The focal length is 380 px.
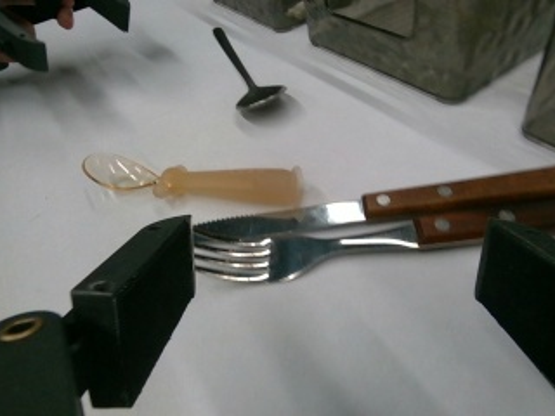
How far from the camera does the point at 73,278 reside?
18.7 cm

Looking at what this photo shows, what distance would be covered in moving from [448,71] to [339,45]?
0.10 meters

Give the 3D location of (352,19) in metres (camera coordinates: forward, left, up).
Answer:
(0.254, -0.052, 0.128)

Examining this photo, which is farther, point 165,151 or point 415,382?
point 165,151

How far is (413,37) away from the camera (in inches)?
8.56

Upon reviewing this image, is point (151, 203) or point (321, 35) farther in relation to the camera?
point (321, 35)

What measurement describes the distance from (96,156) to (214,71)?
11.7 cm

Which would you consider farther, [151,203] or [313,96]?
[313,96]

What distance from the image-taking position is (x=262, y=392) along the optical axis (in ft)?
0.43

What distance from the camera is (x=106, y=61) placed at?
1.217 feet

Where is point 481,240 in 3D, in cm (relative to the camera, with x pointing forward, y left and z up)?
(15.3, -8.5, -1.3)

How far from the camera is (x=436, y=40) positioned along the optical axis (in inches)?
8.11

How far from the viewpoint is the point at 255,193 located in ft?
0.63

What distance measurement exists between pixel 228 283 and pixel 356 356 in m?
0.06

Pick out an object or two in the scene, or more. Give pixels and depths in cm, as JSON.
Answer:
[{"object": "wood-handled knife", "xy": [451, 195], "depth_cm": 16.2}, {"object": "small amber plastic spoon", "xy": [226, 184], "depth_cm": 19.8}]

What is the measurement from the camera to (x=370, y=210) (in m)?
0.17

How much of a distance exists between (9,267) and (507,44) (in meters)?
0.30

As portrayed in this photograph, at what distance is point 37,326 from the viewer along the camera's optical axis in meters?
0.06
